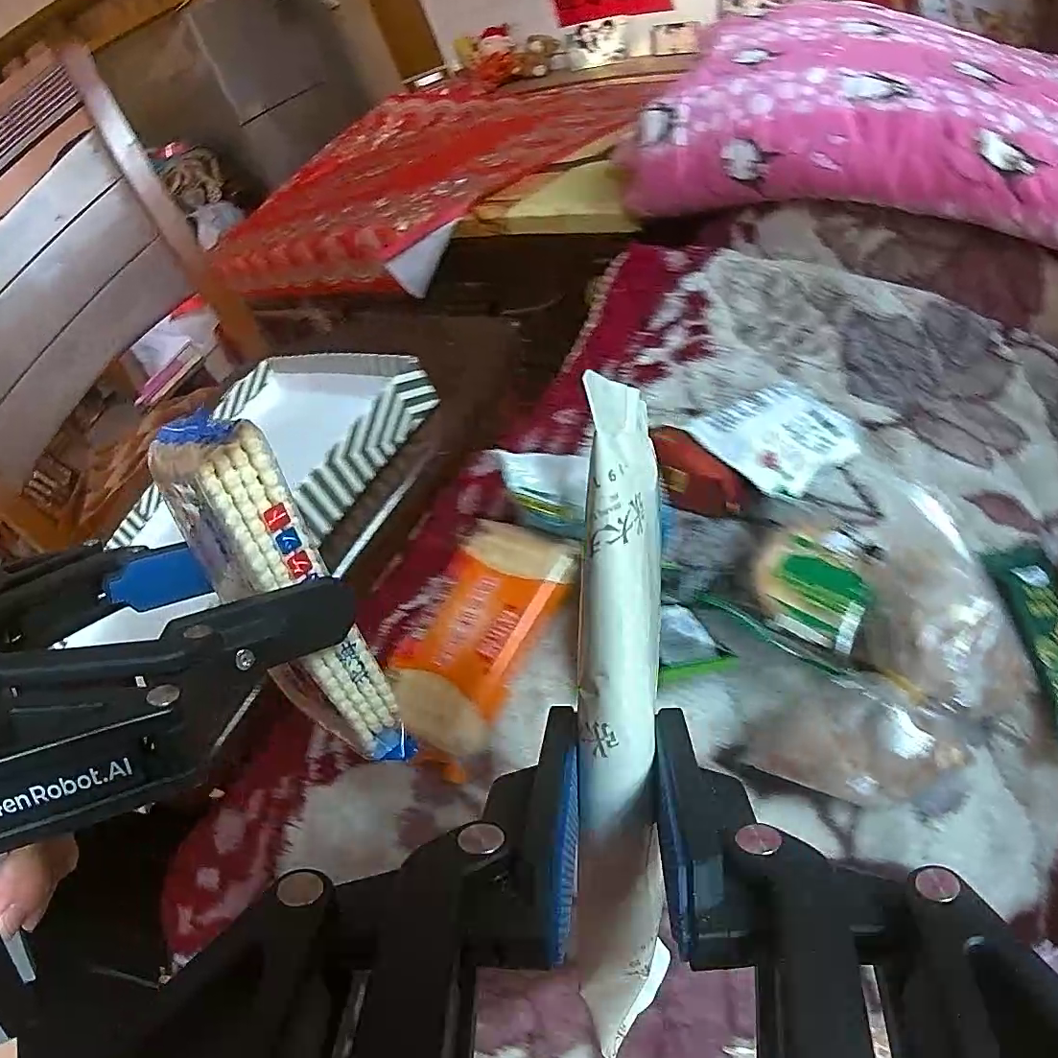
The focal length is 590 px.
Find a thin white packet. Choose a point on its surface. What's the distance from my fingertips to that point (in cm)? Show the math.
Where the fingertips would meet: pixel (610, 732), depth ~ 12.9 cm
Thin white packet: pixel (618, 950), depth ~ 10.8 cm
Ahead = object depth - fingertip depth = 10.8 - 12.9 = -2.1 cm
Right of the fingertips ~ 0.2 cm
Down from the fingertips ~ 4.5 cm
Total distance = sqrt(ahead**2 + right**2 + down**2) = sqrt((-2.1)**2 + 0.2**2 + 4.5**2) = 5.0 cm
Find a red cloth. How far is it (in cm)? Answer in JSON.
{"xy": [421, 157], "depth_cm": 90.1}
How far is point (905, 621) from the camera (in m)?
0.181
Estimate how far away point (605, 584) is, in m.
0.100
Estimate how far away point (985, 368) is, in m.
0.287
